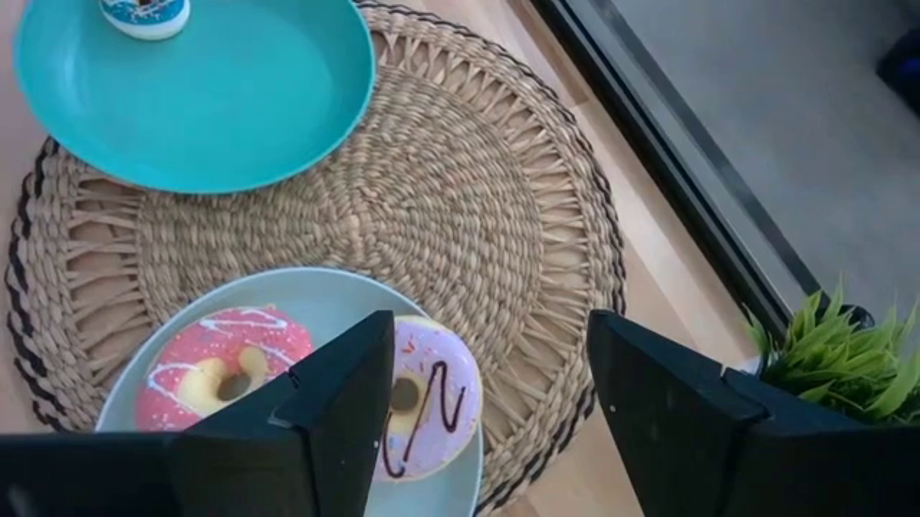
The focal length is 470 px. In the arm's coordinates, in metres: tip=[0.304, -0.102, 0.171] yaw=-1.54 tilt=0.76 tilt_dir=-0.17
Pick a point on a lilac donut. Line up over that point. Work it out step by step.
Lilac donut: pixel (424, 395)
Going straight down, the gripper lands at: (429, 392)
Gap right in the picture ≈ -0.002 m
Gap up in the picture ≈ -0.002 m
Picture right, in the arm's axes = (cos(yaw), sin(yaw)) = (cos(-1.54), sin(-1.54)) = (0.031, -1.000)
Picture up, in the arm's axes = (-sin(yaw), cos(yaw)) = (1.000, 0.031)
Move = gap right * picture right + gap up * picture up = -0.002 * (0.031, -1.000) + (-0.002) * (1.000, 0.031) = (-0.002, 0.002) m
Goal = tip + move = (0.304, -0.102) + (-0.002, 0.002) = (0.302, -0.100) m
Distance to move = sqrt((-0.002)^2 + 0.002^2) = 0.003 m
Lined up before the move (within 0.02 m)? 0.003 < 0.02, so yes
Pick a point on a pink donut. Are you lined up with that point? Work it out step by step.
Pink donut: pixel (223, 376)
Going straight down, the gripper lands at: (429, 392)
Gap right in the picture ≈ -0.100 m
Gap up in the picture ≈ 0.006 m
Picture right, in the arm's axes = (cos(yaw), sin(yaw)) = (cos(-1.54), sin(-1.54)) = (0.031, -1.000)
Picture up, in the arm's axes = (-sin(yaw), cos(yaw)) = (1.000, 0.031)
Move = gap right * picture right + gap up * picture up = -0.100 * (0.031, -1.000) + 0.006 * (1.000, 0.031) = (0.003, 0.100) m
Goal = tip + move = (0.304, -0.102) + (0.003, 0.100) = (0.307, -0.002) m
Distance to move = sqrt(0.003^2 + 0.100^2) = 0.100 m
Lined up (within 0.02 m)? 0.100 >= 0.02, so no
